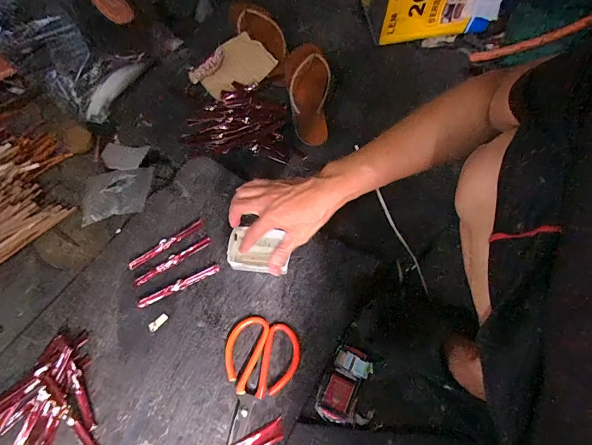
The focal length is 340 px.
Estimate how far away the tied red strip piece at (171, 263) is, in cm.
58.8
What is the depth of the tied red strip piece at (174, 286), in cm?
57.1
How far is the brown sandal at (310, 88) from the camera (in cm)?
73.8
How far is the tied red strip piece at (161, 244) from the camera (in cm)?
59.6
